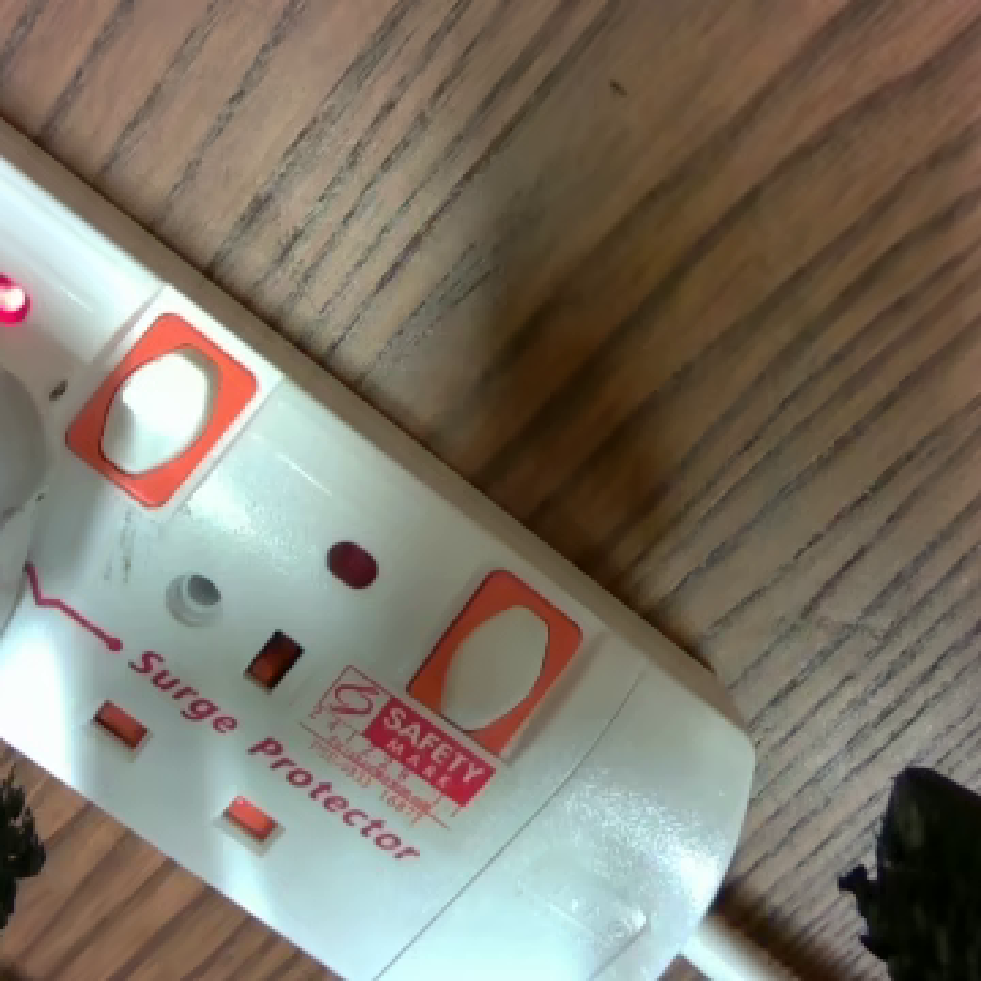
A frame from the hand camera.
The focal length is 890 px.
lateral delta fingertips to the orange-rimmed switch located at (508, 644)
Use inches.
Answer:
0.3 to the right
Does the ray from the fingers go within 2 in of the small red light located at (6, 301)? Return a boolean.
Answer:
False
Lateral offset, tool tip to the white power strip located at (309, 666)? Use inches.
Answer:
0.8 to the left
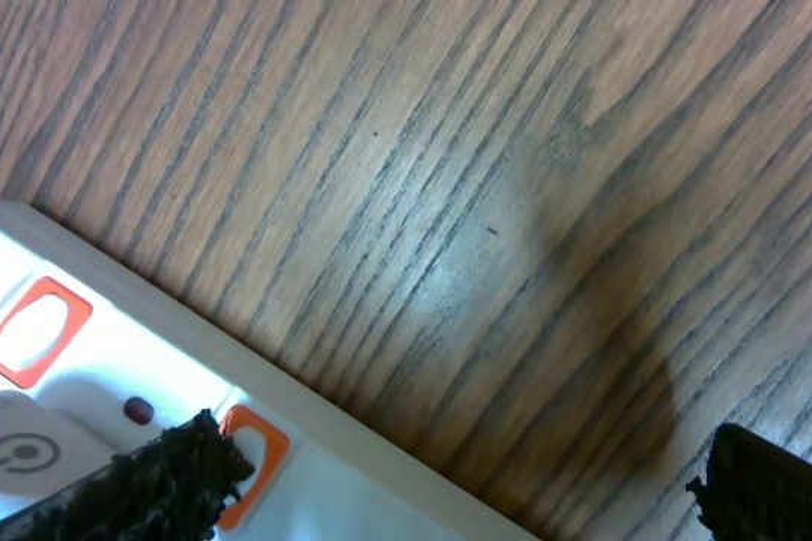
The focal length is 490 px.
lateral delta fingertips to the orange-rimmed switch located at (42, 323)
Use inches.
Answer:
3.8 to the left
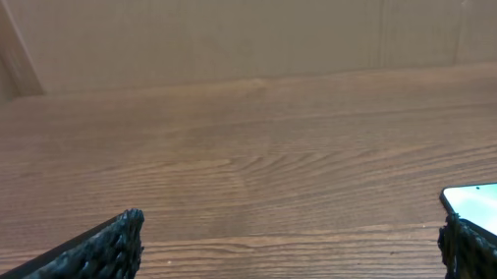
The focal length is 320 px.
lateral delta fingertips to the phone
Use inches.
Answer:
7.3 to the right
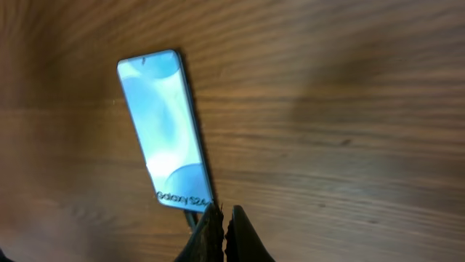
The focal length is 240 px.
lateral delta fingertips to the phone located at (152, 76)
Use inches.
Answer:
2.7 to the left
